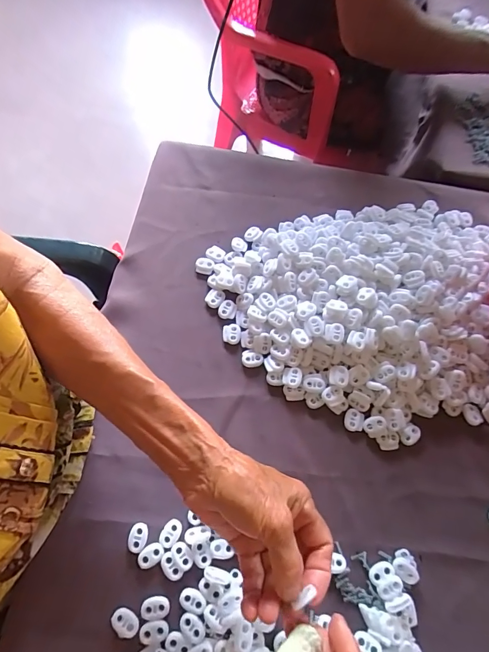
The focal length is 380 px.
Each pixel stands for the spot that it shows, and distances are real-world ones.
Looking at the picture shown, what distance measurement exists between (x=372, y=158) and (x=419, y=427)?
0.587 meters

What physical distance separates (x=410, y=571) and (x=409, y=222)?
364 millimetres

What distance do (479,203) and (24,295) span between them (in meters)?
0.526

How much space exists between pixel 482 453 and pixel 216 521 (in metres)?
0.275

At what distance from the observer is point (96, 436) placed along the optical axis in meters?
0.360

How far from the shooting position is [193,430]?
27.4 centimetres

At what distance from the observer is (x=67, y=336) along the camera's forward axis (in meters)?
0.290

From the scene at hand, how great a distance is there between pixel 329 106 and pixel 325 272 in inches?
17.85

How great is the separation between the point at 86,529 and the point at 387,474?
0.279 m

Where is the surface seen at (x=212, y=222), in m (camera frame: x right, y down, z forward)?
(-0.040, -0.128, 0.469)

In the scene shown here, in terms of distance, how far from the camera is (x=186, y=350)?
0.401 meters

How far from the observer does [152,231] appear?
45.4 cm

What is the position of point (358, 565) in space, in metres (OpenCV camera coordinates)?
(0.100, 0.210, 0.332)

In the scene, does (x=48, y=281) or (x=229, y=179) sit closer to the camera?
(x=48, y=281)

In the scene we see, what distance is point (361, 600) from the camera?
0.320 metres

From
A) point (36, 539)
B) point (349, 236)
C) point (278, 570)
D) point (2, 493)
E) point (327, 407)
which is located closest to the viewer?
point (278, 570)

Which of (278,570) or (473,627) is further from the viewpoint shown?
(473,627)

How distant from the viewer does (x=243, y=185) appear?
19.20 inches

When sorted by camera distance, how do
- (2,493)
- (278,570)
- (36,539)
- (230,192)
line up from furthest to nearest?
(230,192)
(36,539)
(2,493)
(278,570)

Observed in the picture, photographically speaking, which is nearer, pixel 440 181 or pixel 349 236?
pixel 349 236

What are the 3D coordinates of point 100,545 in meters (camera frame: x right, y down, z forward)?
(-0.125, 0.190, 0.328)

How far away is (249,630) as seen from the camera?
301mm

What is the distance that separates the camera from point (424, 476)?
1.201 ft
